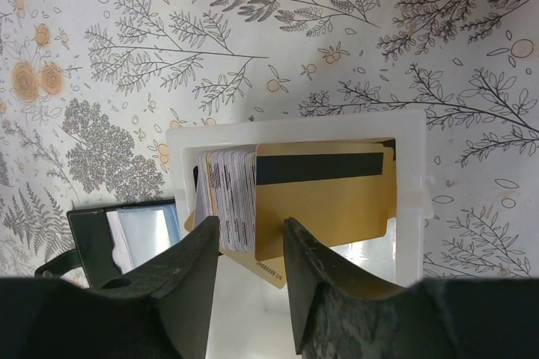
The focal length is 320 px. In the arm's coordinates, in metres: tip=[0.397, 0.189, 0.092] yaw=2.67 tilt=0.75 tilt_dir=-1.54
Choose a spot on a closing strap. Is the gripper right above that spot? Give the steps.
Closing strap: at (65, 262)
Spot straight below the gripper: (251, 222)
Gap right in the picture ≈ -0.252 m
Gap up in the picture ≈ -0.106 m
Picture right, in the arm's axes = (cos(yaw), sin(yaw)) = (cos(2.67), sin(2.67)) = (-0.891, 0.454)
Picture up, in the arm's axes = (-sin(yaw), cos(yaw)) = (-0.454, -0.891)
Move = gap right × picture right + gap up × picture up = -0.252 × (-0.891, 0.454) + (-0.106) × (-0.454, -0.891) = (0.273, -0.020) m
New position = tip + move = (0.397, 0.189) + (0.273, -0.020) = (0.670, 0.169) m
Distance to move = √(0.273² + (-0.020)²) = 0.274 m
Lined up (within 0.02 m)? 0.274 ≥ 0.02, so no
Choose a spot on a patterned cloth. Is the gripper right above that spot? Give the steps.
Patterned cloth: at (69, 78)
Spot straight below the gripper: (251, 222)
Gap right in the picture ≈ -0.220 m
Gap up in the picture ≈ 0.080 m
Picture right, in the arm's axes = (cos(yaw), sin(yaw)) = (cos(2.67), sin(2.67)) = (-0.891, 0.454)
Picture up, in the arm's axes = (-sin(yaw), cos(yaw)) = (-0.454, -0.891)
Move = gap right × picture right + gap up × picture up = -0.220 × (-0.891, 0.454) + 0.080 × (-0.454, -0.891) = (0.160, -0.171) m
New position = tip + move = (0.397, 0.189) + (0.160, -0.171) = (0.557, 0.018) m
Distance to move = √(0.160² + (-0.171)²) = 0.234 m
Lined up (within 0.02 m)? 0.234 ≥ 0.02, so no
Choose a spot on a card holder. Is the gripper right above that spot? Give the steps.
Card holder: at (89, 256)
Spot straight below the gripper: (251, 222)
Gap right in the picture ≈ -0.221 m
Gap up in the picture ≈ -0.096 m
Picture right, in the arm's axes = (cos(yaw), sin(yaw)) = (cos(2.67), sin(2.67)) = (-0.891, 0.454)
Picture up, in the arm's axes = (-sin(yaw), cos(yaw)) = (-0.454, -0.891)
Move = gap right × picture right + gap up × picture up = -0.221 × (-0.891, 0.454) + (-0.096) × (-0.454, -0.891) = (0.240, -0.015) m
New position = tip + move = (0.397, 0.189) + (0.240, -0.015) = (0.637, 0.174) m
Distance to move = √(0.240² + (-0.015)²) = 0.240 m
Lined up (within 0.02 m)? 0.240 ≥ 0.02, so no
